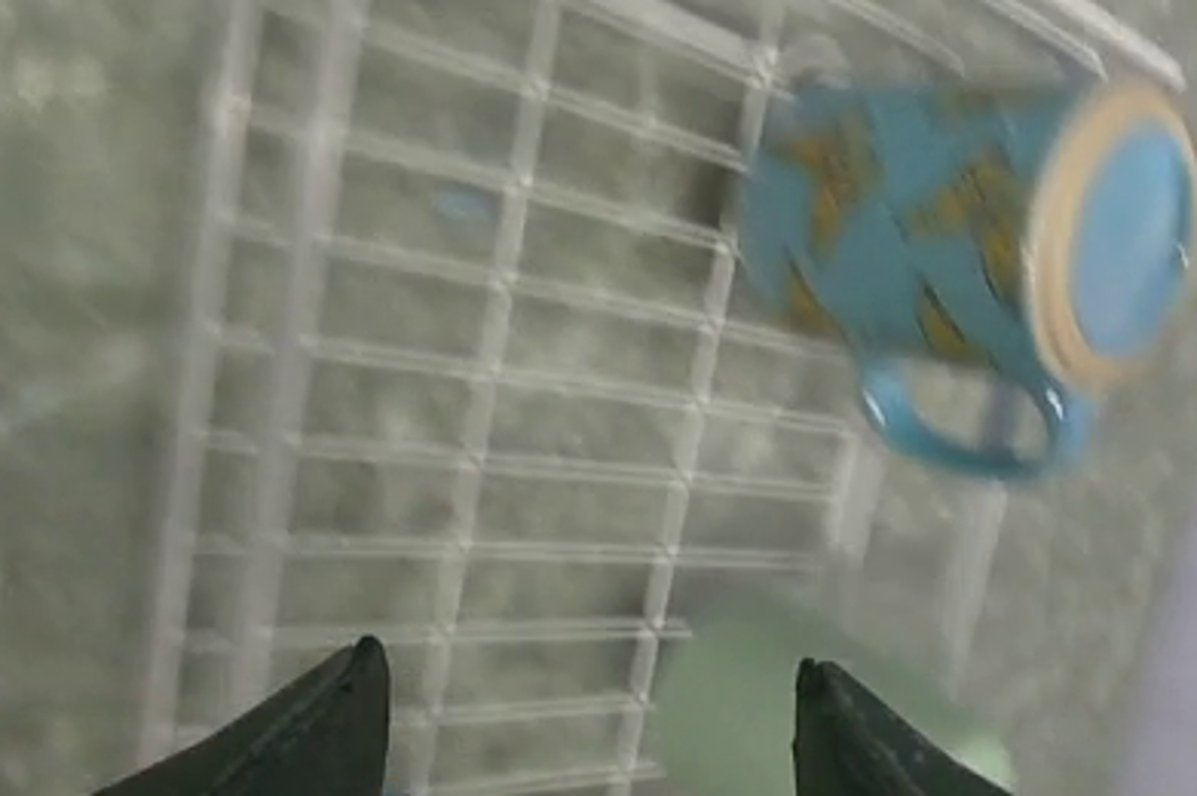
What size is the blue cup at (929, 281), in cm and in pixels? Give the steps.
Real size ≈ 13.8 cm
Endpoints: (748, 281), (1183, 281)
Size in the image = 1183 − 748 = 435 px
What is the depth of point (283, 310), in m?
0.345
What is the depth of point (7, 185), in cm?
29.0
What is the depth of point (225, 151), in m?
0.321
